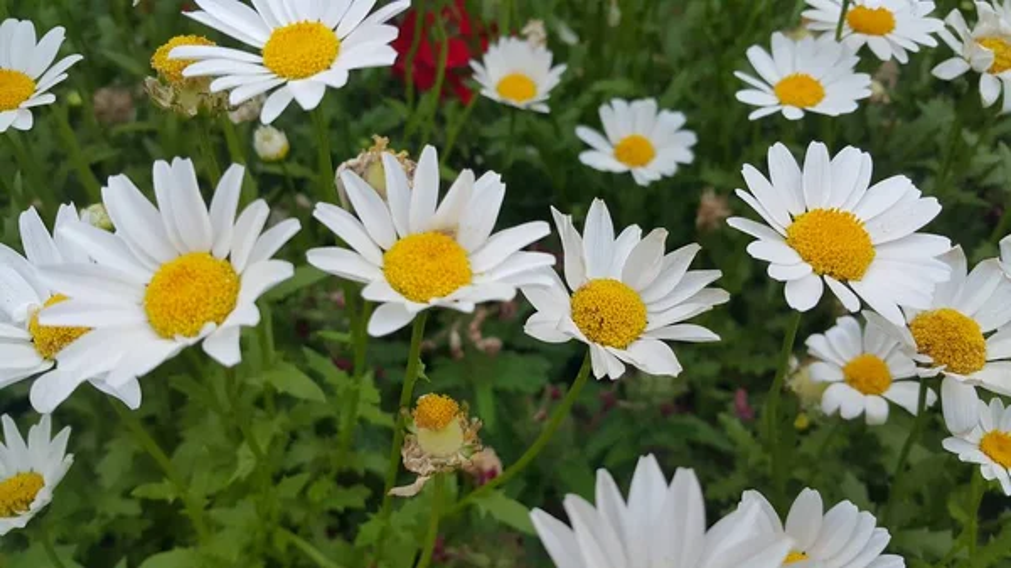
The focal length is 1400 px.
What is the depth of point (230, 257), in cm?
28.4
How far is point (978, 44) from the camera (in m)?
0.399
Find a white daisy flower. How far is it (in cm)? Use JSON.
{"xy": [167, 273], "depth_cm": 27.9}
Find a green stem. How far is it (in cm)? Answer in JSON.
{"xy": [401, 422], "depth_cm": 29.7}
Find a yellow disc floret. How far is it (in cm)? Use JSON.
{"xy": [191, 295], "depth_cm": 27.3}
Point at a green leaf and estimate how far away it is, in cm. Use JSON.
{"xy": [294, 383], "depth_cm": 35.7}
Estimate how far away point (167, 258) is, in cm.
28.4
